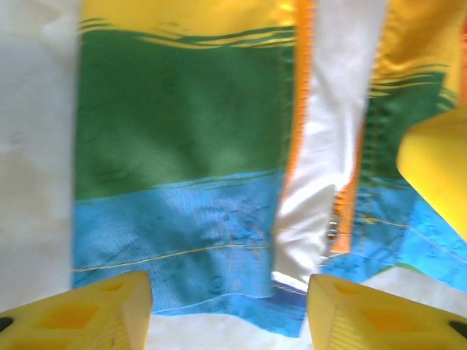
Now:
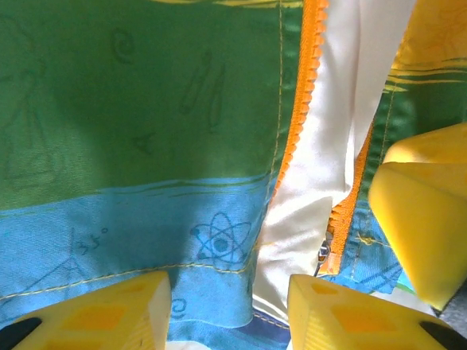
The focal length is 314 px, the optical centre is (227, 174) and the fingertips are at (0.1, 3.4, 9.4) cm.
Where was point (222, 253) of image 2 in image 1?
[249, 232]
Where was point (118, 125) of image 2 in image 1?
[167, 136]
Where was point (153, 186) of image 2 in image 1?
[195, 182]
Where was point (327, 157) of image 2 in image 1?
[327, 153]
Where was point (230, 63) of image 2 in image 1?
[245, 87]
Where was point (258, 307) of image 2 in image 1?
[280, 280]
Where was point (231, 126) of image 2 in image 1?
[249, 134]
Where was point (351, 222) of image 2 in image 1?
[354, 205]
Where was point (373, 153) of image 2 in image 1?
[366, 146]
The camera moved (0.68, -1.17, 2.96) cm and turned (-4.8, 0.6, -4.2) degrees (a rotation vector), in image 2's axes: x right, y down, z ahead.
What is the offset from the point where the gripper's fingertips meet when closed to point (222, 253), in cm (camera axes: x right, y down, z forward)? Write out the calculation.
Match in image 1: (249, 232)
Lens distortion: small
With the camera's turn undone = (249, 232) rotated by (4.8, -0.6, 4.2) degrees = (242, 206)
Disparity in y = 206 − 253 = -47 px
Pixels from centre = 206 − 174 = 32 px
Depth = (focal length × move down − pixels from centre × move ahead) ÷ disparity = (314 × (-1.17) − 32 × 2.96) ÷ (-47) = (-367.38 − 94.72) ÷ (-47) = -462.1 ÷ (-47) = 9.8 cm
Right of the camera = (x − centre x) × depth ÷ focal length = (222 − 227) × 9.8 ÷ 314 = -0.2 cm
Down from the camera = (y − centre y) × depth ÷ focal length = (253 − 174) × 9.8 ÷ 314 = 2.5 cm
From the fingertips = (right, down, depth) − fingertips = (-0.2, 2.5, 9.8) − (0.1, 3.4, 9.4) = (-0.3, -0.9, 0.4) cm
Would closing now pinch that exact spot? maybe
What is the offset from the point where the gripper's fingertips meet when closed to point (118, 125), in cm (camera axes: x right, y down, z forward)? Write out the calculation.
Match in image 1: (167, 136)
Lens distortion: small
With the camera's turn undone = (167, 136) rotated by (4.8, -0.6, 4.2) degrees = (167, 104)
Disparity in x = 167 − 118 = 49 px
Pixels from centre = 167 − 227 = -60 px
Depth = (focal length × move right − pixels from centre × move ahead) ÷ disparity = (314 × 0.68 − (-60) × 2.96) ÷ 49 = (213.52 − (-177.6)) ÷ 49 = 391.12 ÷ 49 = 8.0 cm
Right of the camera = (x − centre x) × depth ÷ focal length = (118 − 227) × 8.0 ÷ 314 = -2.8 cm
Down from the camera = (y − centre y) × depth ÷ focal length = (125 − 174) × 8.0 ÷ 314 = -1.2 cm
From the fingertips = (right, down, depth) − fingertips = (-2.8, -1.2, 8.0) − (0.1, 3.4, 9.4) = (-2.9, -4.6, -1.4) cm
Would closing now pinch that exact spot? no
